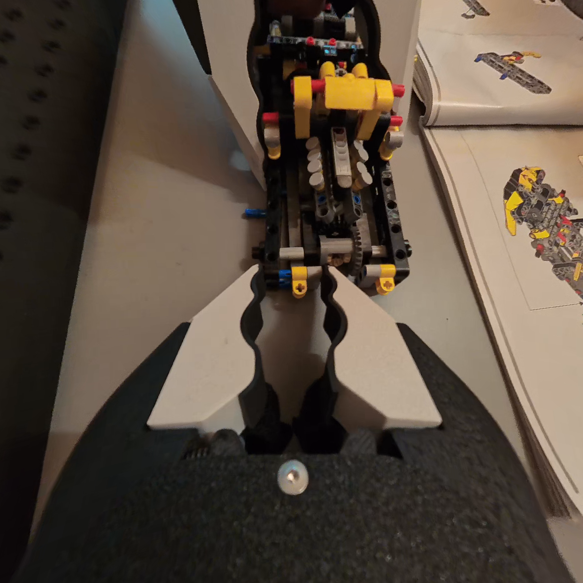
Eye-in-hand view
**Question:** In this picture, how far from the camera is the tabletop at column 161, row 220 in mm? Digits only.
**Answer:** 168

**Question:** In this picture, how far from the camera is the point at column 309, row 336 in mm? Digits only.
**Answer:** 152

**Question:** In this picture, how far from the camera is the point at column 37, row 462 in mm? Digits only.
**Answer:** 121

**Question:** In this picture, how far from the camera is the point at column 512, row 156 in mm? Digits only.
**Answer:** 204

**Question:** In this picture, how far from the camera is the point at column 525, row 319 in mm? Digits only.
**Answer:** 164

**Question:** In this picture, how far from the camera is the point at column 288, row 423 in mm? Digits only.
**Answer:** 137

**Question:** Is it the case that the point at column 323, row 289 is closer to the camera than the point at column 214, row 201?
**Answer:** yes

